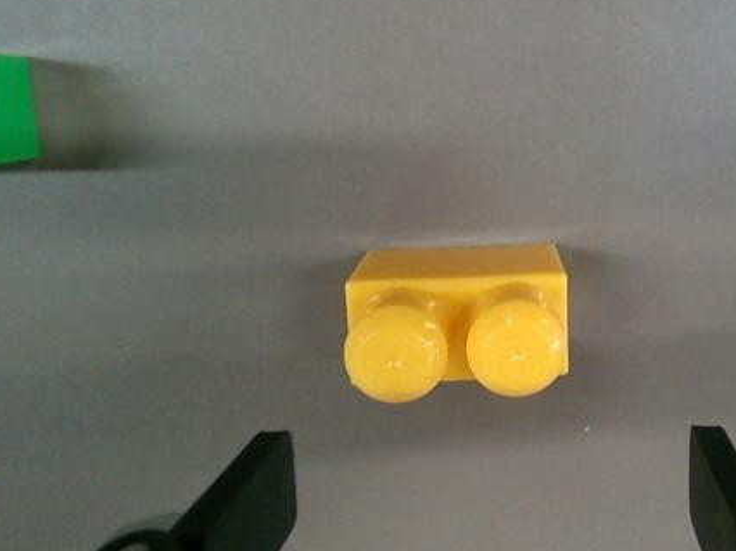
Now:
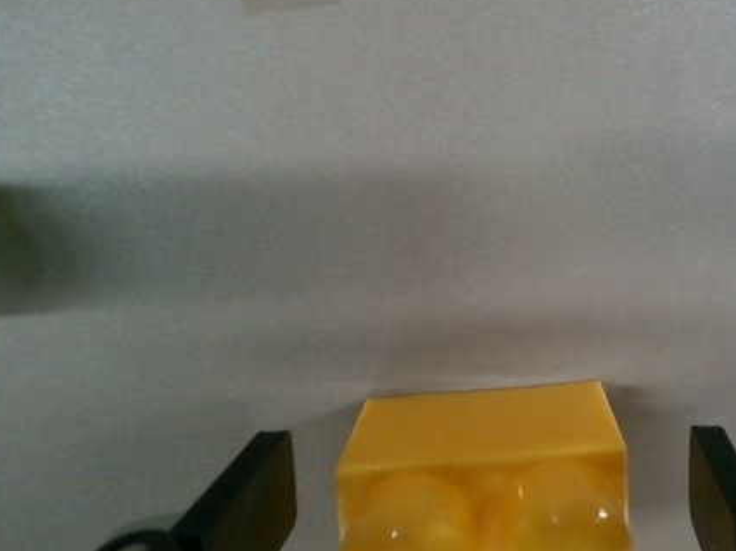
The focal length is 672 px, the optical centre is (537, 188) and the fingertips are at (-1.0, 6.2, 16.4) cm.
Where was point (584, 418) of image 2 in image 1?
[538, 262]
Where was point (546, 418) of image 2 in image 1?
[509, 262]
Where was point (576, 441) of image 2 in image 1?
[530, 273]
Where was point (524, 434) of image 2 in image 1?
[490, 269]
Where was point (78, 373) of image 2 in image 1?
[140, 222]
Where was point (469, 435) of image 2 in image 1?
[448, 269]
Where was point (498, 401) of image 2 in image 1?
[472, 252]
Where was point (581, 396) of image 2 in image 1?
[538, 251]
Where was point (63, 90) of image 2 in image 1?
out of view
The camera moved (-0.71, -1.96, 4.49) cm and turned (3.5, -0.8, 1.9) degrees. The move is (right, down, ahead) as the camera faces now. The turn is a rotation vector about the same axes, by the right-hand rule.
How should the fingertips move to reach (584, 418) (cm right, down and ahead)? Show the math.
In image 1: (538, 262)
Lens distortion: small
Without the rotation = (538, 262) rotated by (-3.5, 0.8, -1.9) degrees = (551, 304)
Disparity in y = 304 - 418 = -114 px
Pixels from centre = 304 - 188 = 116 px
Depth = (focal length · move down - pixels from centre · move ahead) / disparity = (672 · (-1.96) - 116 · 4.49) / (-114) = (-1317.12 - 520.84) / (-114) = -1837.96 / (-114) = 16.1 cm
Right of the camera = (x - centre x) · depth / focal length = (584 - 537) · 16.1 / 672 = 1.1 cm
Down from the camera = (y - centre y) · depth / focal length = (418 - 188) · 16.1 / 672 = 5.5 cm
Offset = (right, down, depth) - fingertips = (1.1, 5.5, 16.1) - (-1.0, 6.2, 16.4) = (2.1, -0.7, -0.3) cm
Between the fingers? maybe
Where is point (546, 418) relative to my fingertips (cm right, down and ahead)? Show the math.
In image 1: (509, 262)
Lens distortion: small
Without the rotation = (509, 262) rotated by (-3.5, 0.8, -1.9) degrees = (521, 305)
Disparity in y = 305 - 418 = -113 px
Pixels from centre = 305 - 188 = 117 px
Depth = (focal length · move down - pixels from centre · move ahead) / disparity = (672 · (-1.96) - 117 · 4.49) / (-113) = (-1317.12 - 525.33) / (-113) = -1842.45 / (-113) = 16.3 cm
Right of the camera = (x - centre x) · depth / focal length = (546 - 537) · 16.3 / 672 = 0.2 cm
Down from the camera = (y - centre y) · depth / focal length = (418 - 188) · 16.3 / 672 = 5.6 cm
Offset = (right, down, depth) - fingertips = (0.2, 5.6, 16.3) - (-1.0, 6.2, 16.4) = (1.2, -0.6, -0.1) cm
Between the fingers? yes
